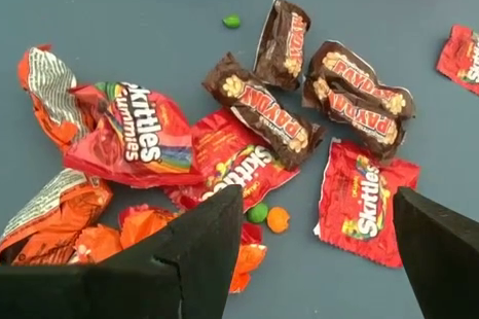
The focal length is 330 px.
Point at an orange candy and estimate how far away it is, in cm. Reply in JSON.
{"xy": [278, 216], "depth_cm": 22.0}
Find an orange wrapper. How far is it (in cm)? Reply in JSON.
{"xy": [42, 231], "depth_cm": 16.7}
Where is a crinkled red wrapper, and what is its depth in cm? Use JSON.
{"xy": [362, 181], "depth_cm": 24.6}
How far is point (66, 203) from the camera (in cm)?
17.4
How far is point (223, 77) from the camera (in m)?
0.238
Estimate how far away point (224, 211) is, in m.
0.082
